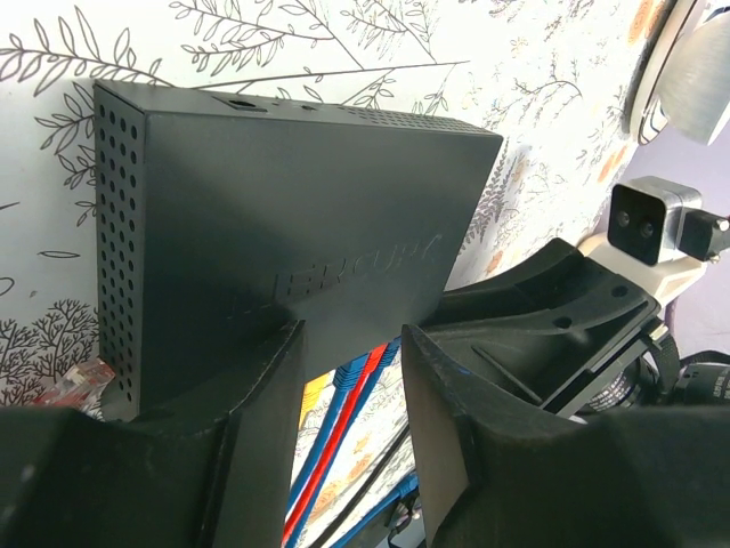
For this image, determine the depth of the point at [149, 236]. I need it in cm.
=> 9.3 cm.
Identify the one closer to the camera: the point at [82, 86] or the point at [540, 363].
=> The point at [82, 86].
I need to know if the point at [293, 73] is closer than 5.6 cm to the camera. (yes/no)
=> No.
